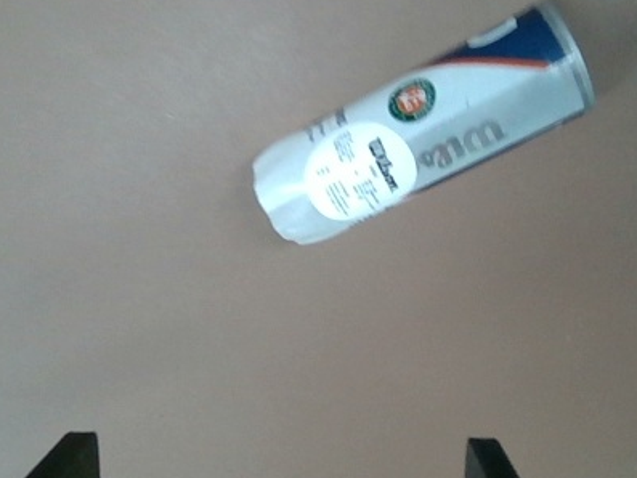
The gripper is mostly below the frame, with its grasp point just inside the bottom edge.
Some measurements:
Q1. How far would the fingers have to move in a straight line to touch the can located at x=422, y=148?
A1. It's 25.3 centimeters.

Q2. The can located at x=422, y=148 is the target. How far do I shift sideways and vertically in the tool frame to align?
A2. It's 7.0 centimeters right and 9.8 centimeters up.

